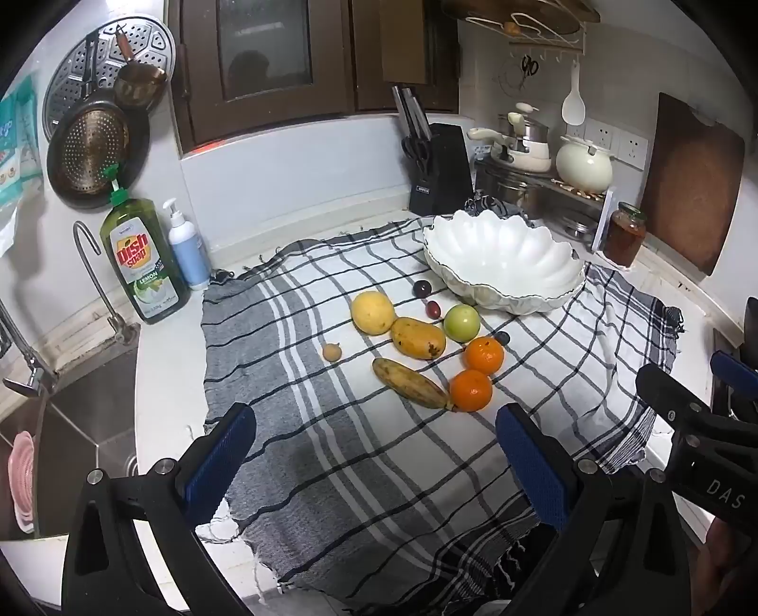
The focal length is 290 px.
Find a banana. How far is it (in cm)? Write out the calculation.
Location: (409, 384)
Endpoints: (372, 364), (452, 407)
Apparent size = sqrt((452 - 372)^2 + (407 - 364)^2) = 91 px
True size ≈ 10.0 cm
Distance from the camera = focal length * true size / apparent size = 290 * 10.0 / 91 = 31.9 cm
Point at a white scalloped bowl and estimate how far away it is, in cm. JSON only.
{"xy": [501, 264], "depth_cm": 51.1}
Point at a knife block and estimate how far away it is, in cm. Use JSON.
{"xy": [443, 193], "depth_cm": 63.2}
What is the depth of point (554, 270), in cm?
45.5
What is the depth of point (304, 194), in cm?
58.4
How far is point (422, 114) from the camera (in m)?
0.479
